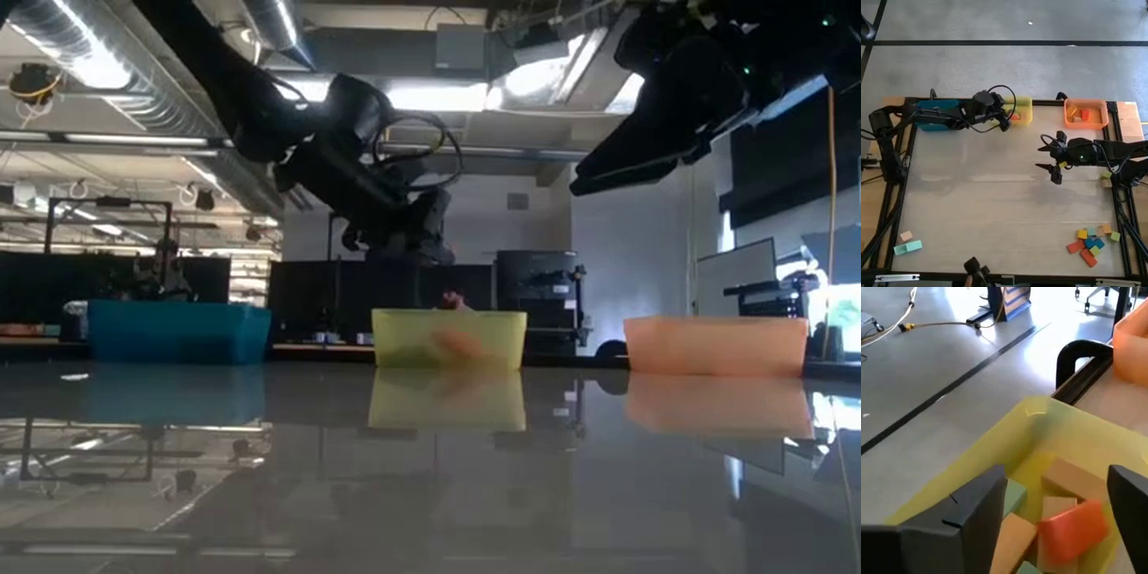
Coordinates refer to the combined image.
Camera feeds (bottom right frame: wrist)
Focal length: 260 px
Input: How far does the camera sit from pixel x=970, y=454?
Output: Looks like 8.2 inches.
Input: What distance is the yellow bin at pixel x=1088, y=435 from the camera at?
Output: Roughly 8.7 inches from the viewpoint.
Input: What's the depth of pixel x=888, y=434 in this frame?
Output: Roughly 64.3 inches from the viewpoint.
Input: How far from the camera would you say the orange-red block at pixel x=1075, y=525 is?
Output: Roughly 7.3 inches.
Input: For this photo, is pixel x=1112, y=471 or pixel x=1125, y=351 closer to the camera?
Output: I'd say pixel x=1112, y=471.
Input: How much distance separates the camera from pixel x=1094, y=532?
Output: Maybe 7.4 inches.
Input: Find the distance between pixel x=1094, y=532 and the yellow bin at pixel x=1088, y=435.
Output: roughly 3.2 inches
Input: Work out how far pixel x=972, y=319 is from the camera's viewpoint.
Output: The depth is 101.5 inches.
